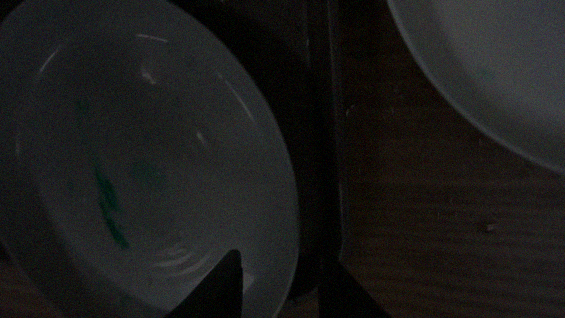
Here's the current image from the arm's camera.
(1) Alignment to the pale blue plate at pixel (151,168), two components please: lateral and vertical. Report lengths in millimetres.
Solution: Left by 66 mm, then up by 6 mm
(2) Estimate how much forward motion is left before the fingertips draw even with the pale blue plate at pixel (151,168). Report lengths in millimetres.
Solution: 58 mm
